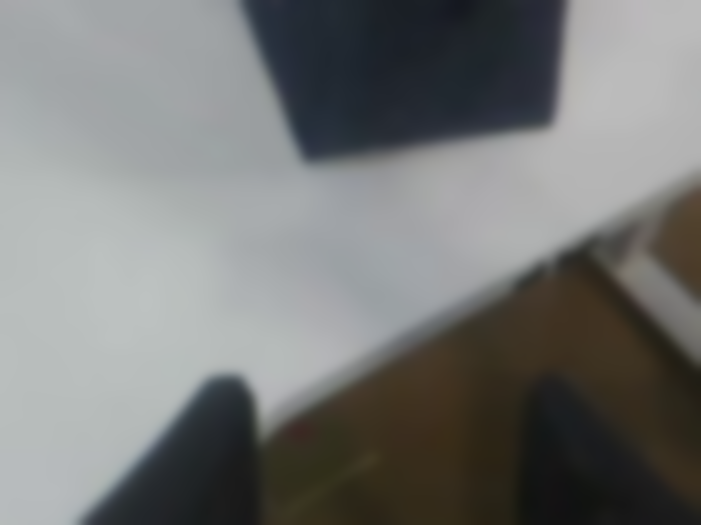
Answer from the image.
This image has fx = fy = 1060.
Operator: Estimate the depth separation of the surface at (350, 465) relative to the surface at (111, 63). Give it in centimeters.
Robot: About 76.1 centimetres
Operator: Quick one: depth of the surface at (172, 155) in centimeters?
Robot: About 43.3 centimetres
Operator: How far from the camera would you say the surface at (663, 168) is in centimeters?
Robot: About 45.4 centimetres
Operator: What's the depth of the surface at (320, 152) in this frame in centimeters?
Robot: About 43.2 centimetres
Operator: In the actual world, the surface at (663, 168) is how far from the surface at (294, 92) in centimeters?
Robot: About 16.1 centimetres
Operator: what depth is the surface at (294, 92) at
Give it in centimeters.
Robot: About 42.9 centimetres
